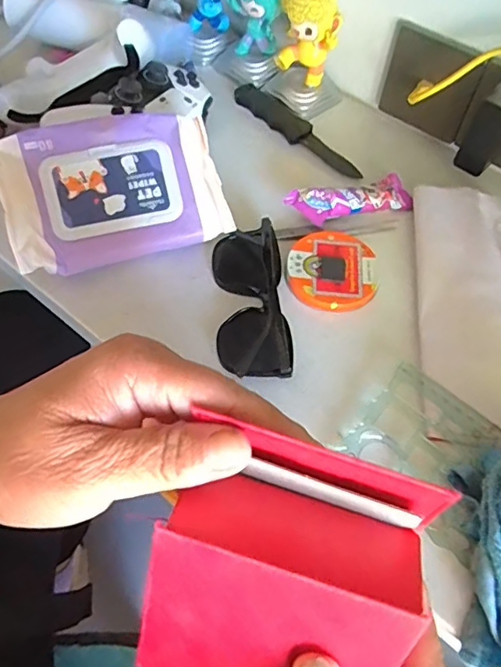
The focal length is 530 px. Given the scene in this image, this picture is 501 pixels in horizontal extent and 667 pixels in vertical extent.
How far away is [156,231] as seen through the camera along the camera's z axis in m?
0.401

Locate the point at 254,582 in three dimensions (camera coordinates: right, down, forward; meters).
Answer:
(0.001, 0.083, 0.178)

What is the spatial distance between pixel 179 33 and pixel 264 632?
560 millimetres

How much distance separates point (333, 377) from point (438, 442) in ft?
0.280

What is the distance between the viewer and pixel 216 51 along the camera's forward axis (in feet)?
1.895

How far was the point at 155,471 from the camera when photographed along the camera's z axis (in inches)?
6.87

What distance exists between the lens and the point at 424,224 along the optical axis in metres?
0.457

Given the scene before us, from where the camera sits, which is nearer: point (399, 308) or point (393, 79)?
point (399, 308)

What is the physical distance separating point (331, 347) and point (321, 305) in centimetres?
3.6

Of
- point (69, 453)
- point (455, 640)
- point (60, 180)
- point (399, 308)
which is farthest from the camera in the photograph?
point (399, 308)

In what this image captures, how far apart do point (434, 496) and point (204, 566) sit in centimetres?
8.0

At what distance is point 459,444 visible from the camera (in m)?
0.363

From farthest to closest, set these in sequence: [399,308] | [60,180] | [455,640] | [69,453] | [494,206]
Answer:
[494,206], [399,308], [60,180], [455,640], [69,453]

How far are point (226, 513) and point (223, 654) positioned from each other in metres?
0.060

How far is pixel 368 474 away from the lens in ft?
0.587

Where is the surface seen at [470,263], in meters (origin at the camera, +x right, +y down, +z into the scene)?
(0.177, -0.056, 0.430)

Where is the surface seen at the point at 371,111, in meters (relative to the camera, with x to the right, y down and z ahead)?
(0.125, -0.229, 0.549)

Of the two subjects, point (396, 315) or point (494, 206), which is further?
point (494, 206)

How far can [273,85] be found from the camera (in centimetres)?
55.4

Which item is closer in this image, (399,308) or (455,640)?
(455,640)

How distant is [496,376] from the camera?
386mm

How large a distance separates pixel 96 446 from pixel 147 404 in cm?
2.2

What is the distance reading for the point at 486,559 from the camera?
302 millimetres
